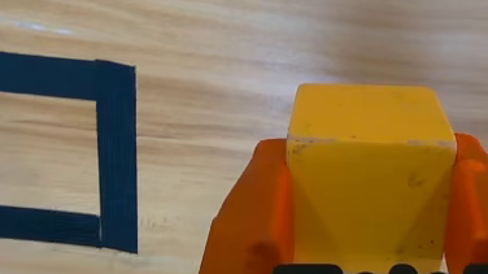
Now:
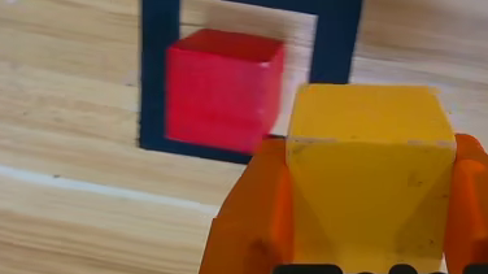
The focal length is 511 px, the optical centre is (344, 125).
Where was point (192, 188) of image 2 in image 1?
[12, 268]
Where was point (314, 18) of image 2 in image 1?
[95, 104]
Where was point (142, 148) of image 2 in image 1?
out of view
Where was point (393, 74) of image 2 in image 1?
[177, 150]
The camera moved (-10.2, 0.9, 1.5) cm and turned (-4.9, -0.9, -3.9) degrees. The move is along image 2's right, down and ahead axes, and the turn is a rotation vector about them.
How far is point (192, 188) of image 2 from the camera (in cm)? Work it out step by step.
In image 1: (12, 268)
Lens distortion: too large to triangulate
Depth by eye ≈ 27.1 cm
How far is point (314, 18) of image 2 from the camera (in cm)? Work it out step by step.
In image 1: (95, 104)
Lens distortion: small
Without the rotation = (95, 104) rotated by (4.9, 0.9, 3.9) degrees = (106, 44)
Parallax in x = 106 - 314 = -208 px
Pixels from centre = 106 - 344 = -238 px
Depth = (focal length × move right - pixels from centre × move ahead) / parallax = (511 × (-10.2) - (-238) × 1.5) / (-208) = (-5212.2 - (-357)) / (-208) = -4855.2 / (-208) = 23.3 cm
